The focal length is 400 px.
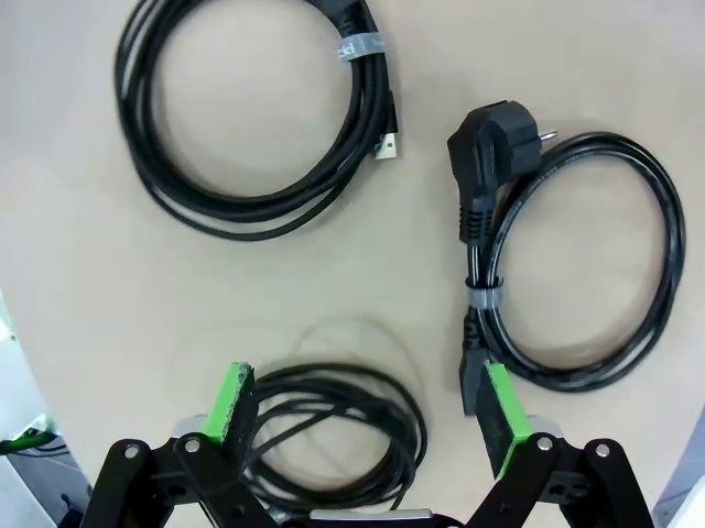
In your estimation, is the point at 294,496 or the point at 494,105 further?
the point at 294,496

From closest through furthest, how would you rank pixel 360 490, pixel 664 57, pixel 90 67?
pixel 664 57, pixel 90 67, pixel 360 490

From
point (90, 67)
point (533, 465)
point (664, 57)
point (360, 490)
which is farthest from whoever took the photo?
point (360, 490)

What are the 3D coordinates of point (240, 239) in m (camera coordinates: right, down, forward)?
(-0.060, -0.017, 0.207)

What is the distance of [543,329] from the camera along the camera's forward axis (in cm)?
21.8

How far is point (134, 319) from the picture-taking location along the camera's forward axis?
23.6 cm

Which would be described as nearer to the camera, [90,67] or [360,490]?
[90,67]

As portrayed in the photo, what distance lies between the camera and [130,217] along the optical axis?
0.702 feet

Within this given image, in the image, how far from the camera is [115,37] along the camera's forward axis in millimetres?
179

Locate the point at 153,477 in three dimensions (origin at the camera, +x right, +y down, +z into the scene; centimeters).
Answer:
(-5.1, 5.3, 8.3)

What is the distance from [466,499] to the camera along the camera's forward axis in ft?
0.88

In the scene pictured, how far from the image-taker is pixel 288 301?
223mm

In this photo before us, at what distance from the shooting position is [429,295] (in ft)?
0.71

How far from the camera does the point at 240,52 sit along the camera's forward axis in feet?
0.60

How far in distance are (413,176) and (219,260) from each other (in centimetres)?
11.6

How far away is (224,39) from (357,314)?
0.17 metres

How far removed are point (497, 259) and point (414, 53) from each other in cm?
11.1

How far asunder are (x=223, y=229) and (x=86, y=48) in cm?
15.3

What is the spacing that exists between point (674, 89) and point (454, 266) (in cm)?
18.1

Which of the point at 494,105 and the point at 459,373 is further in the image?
the point at 459,373

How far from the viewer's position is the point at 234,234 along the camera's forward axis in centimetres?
20.5

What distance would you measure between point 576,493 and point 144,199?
24.4cm

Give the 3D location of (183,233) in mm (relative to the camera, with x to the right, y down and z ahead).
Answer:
(-98, -21, 215)
